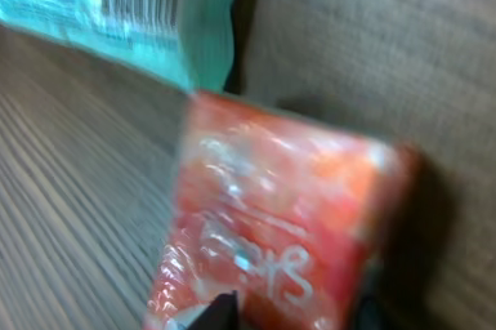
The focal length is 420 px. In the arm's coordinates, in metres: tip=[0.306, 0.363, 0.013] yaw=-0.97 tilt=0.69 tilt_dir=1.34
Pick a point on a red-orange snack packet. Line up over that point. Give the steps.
Red-orange snack packet: at (291, 186)
Where the gripper would land: (296, 313)
Offset right in the picture ≈ 0.003 m
Offset up in the picture ≈ 0.029 m
Picture right, in the arm's axes = (cos(yaw), sin(yaw)) = (cos(-0.97), sin(-0.97)) = (0.565, -0.825)
Picture up, in the arm's axes = (-sin(yaw), cos(yaw)) = (0.825, 0.565)
Move = offset right * picture right + offset up * picture up = 0.003 * (0.565, -0.825) + 0.029 * (0.825, 0.565) = (0.026, 0.014) m
New position = tip + move = (0.306, 0.363) + (0.026, 0.014) = (0.332, 0.377) m
Distance to move = sqrt(0.026^2 + 0.014^2) = 0.030 m
Lined up before moving (within 0.02 m)? 0.030 >= 0.02, so no
